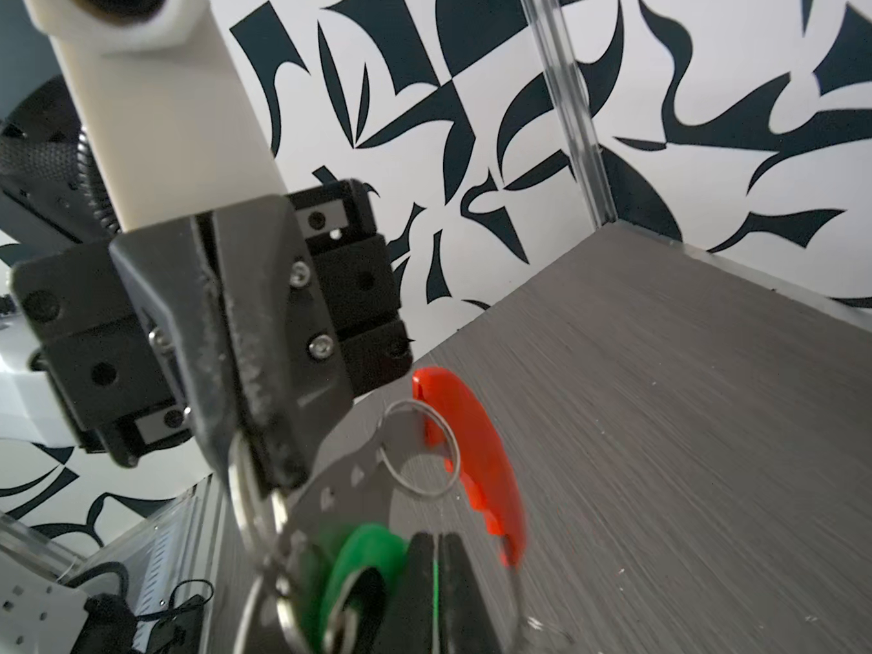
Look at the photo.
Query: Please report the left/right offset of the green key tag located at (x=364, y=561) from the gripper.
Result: Roughly 1.6 cm to the left for the green key tag located at (x=364, y=561).
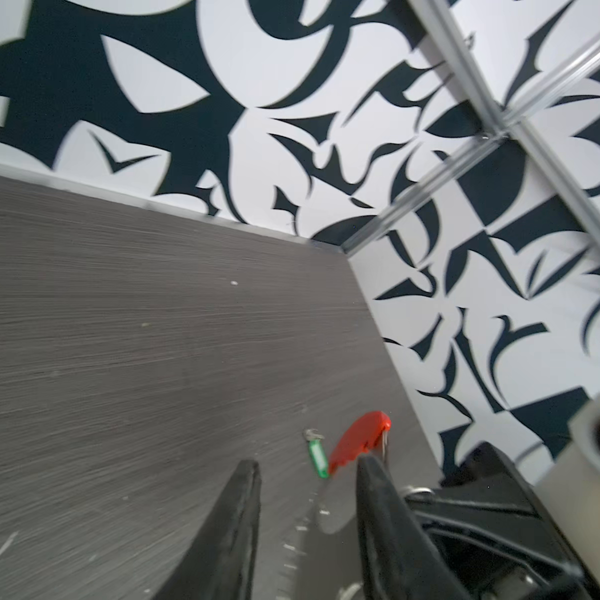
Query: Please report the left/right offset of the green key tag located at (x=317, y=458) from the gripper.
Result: Roughly 2.1 cm to the right for the green key tag located at (x=317, y=458).
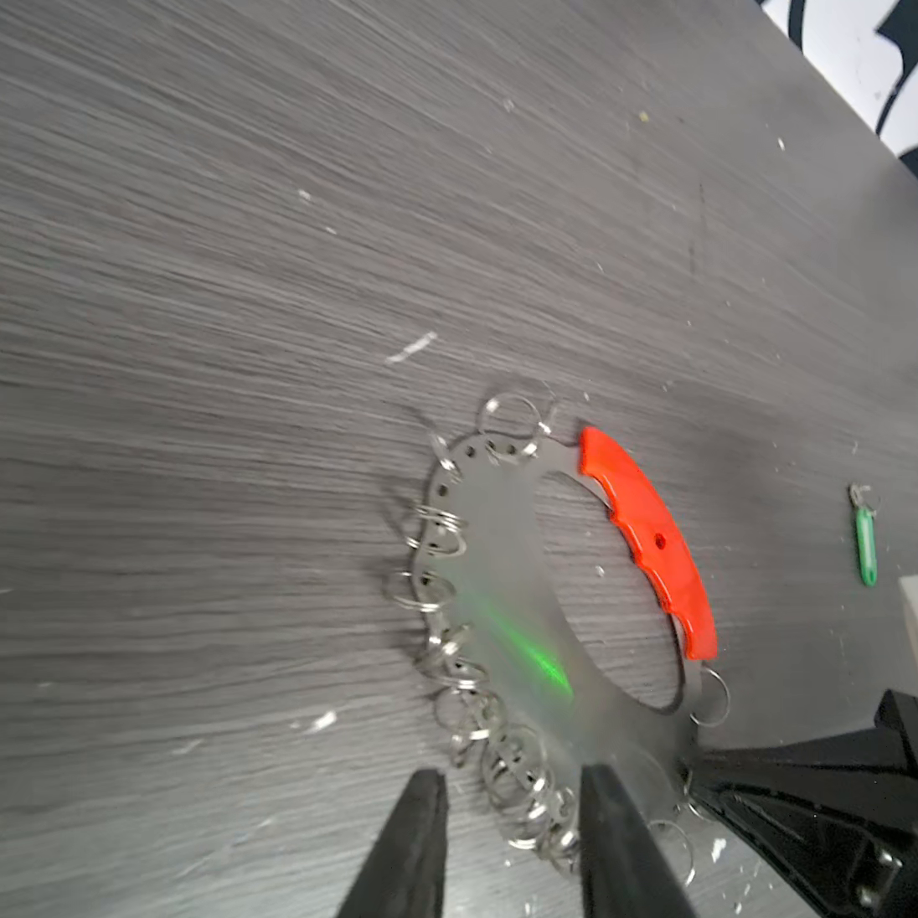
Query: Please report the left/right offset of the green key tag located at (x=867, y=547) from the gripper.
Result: Roughly 24.1 cm to the right for the green key tag located at (x=867, y=547).
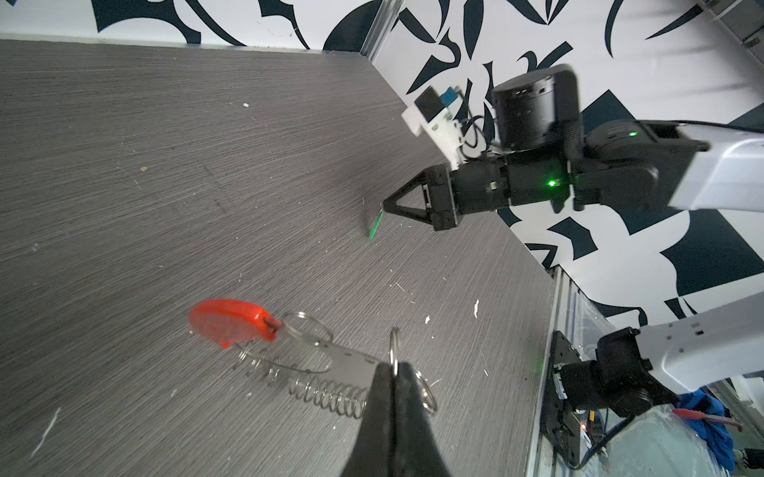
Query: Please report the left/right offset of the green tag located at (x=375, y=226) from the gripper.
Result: Roughly 2.0 cm to the left for the green tag located at (x=375, y=226).
